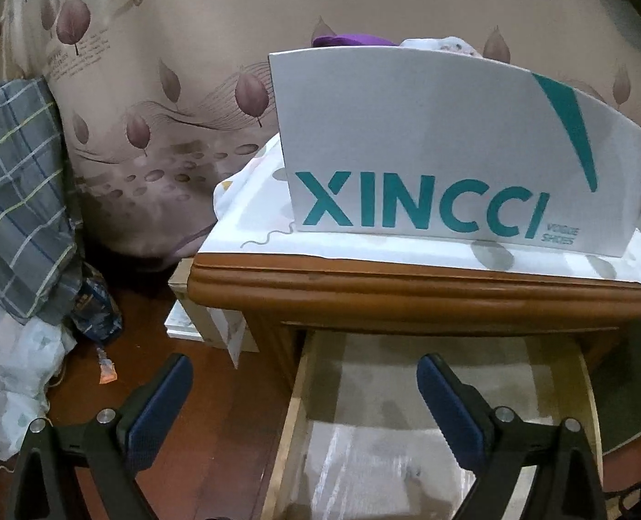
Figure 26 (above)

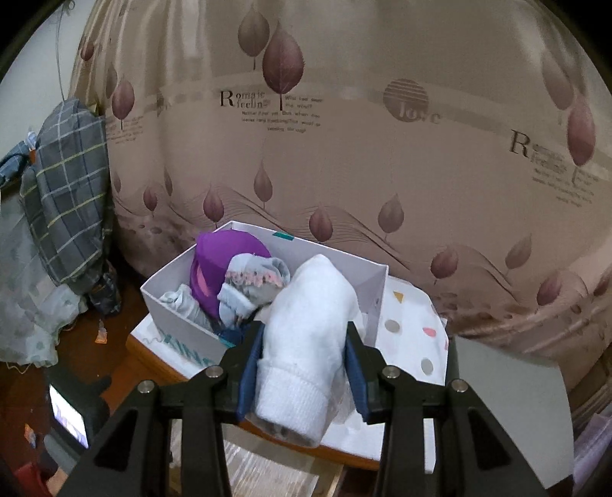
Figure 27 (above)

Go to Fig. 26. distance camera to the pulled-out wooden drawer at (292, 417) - 23.2 cm.
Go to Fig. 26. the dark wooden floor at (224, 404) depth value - 55.6 cm.
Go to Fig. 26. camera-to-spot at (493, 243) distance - 16.0 cm.
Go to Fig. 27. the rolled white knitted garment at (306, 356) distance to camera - 9.4 cm.
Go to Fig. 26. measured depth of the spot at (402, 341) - 36.3 cm.
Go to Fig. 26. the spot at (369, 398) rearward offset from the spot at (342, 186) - 14.2 cm.
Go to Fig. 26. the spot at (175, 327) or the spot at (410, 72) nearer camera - The spot at (410, 72).
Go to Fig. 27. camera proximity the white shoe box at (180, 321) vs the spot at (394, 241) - The white shoe box at (180, 321).
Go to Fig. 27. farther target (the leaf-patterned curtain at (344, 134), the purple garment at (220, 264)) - The leaf-patterned curtain.
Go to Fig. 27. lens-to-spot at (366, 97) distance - 32.2 cm.
